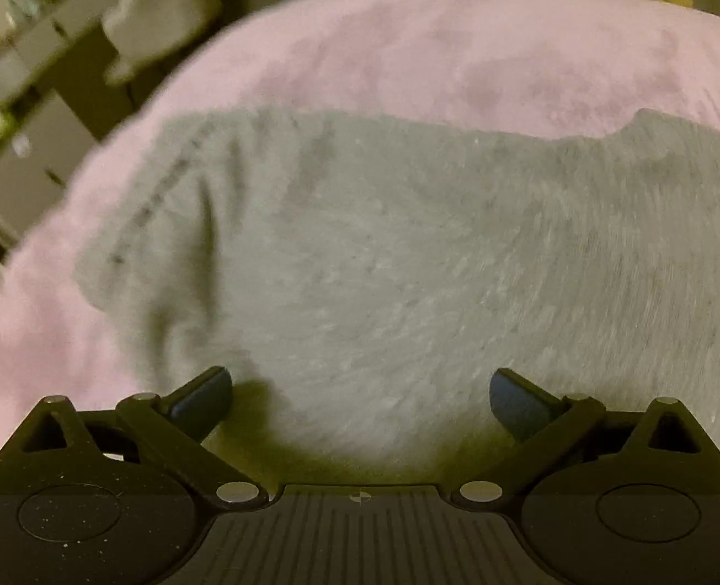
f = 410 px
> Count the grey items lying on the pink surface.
One
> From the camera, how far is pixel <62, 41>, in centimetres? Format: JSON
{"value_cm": 89.5}
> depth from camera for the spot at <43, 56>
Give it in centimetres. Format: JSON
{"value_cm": 86.2}
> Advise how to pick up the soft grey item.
Pinch a fold of it gently and lift slowly so it doesn't bunch up or drag.
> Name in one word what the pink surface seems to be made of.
Fabric
